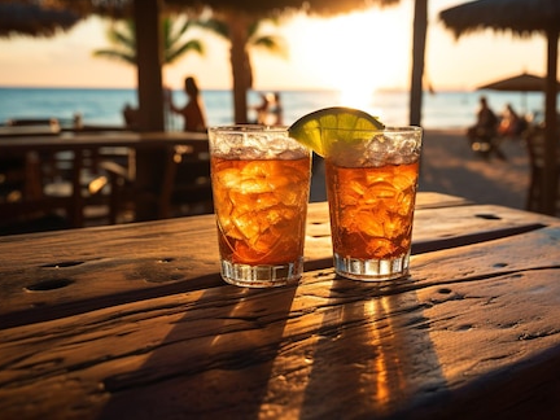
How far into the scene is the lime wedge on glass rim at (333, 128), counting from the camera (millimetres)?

458

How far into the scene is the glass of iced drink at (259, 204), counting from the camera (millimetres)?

459

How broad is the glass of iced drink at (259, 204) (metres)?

0.057

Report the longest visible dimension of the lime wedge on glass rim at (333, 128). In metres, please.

0.058

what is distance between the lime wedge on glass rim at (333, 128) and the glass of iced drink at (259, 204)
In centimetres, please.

6.5

